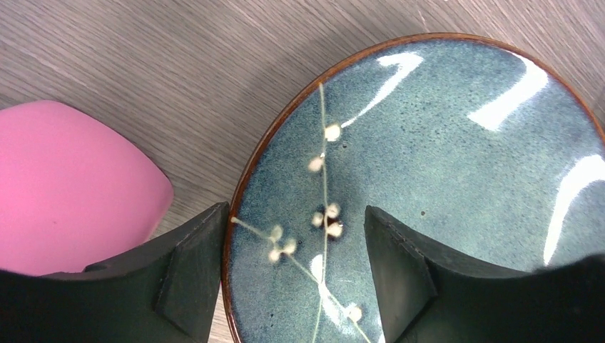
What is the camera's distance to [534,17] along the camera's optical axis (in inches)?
8.36

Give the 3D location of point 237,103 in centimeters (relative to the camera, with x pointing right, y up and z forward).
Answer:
(-3.8, 4.0, 18.0)

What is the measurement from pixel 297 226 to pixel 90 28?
14.2 centimetres

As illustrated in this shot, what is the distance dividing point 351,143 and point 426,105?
0.135 feet

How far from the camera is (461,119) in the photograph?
6.02 inches

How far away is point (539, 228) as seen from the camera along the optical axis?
0.587 feet

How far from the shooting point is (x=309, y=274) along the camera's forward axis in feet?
0.524

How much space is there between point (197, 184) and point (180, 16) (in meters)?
0.093

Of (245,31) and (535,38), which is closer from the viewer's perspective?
(245,31)

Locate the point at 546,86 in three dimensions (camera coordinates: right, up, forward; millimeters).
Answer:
(120, 42, 150)

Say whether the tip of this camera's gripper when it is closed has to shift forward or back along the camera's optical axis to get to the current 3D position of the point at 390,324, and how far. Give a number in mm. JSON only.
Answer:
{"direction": "back", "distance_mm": 45}

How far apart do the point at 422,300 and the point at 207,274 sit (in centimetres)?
7.2

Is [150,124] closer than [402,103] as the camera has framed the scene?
No

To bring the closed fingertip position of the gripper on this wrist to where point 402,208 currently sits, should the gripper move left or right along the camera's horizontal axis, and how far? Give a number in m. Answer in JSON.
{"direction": "right", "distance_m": 0.057}

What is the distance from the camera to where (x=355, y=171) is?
0.498 ft

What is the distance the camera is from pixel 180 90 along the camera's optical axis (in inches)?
6.71

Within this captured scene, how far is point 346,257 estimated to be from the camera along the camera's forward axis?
16.7 cm

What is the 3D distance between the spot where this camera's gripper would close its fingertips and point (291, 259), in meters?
0.026

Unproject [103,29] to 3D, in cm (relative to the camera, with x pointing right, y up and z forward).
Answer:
(-10.0, 7.2, 15.3)

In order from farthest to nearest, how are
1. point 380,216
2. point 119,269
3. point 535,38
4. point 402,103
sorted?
point 535,38
point 402,103
point 380,216
point 119,269

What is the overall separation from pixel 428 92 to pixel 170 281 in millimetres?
131

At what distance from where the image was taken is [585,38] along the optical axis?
8.99 inches

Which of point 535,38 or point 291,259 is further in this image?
point 535,38

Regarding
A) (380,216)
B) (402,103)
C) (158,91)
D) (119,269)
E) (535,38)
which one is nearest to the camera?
(119,269)

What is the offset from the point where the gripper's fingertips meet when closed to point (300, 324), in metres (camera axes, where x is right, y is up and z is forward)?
(0.002, -0.061, 0.010)

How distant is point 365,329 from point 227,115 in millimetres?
146

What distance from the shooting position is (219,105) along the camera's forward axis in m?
0.178
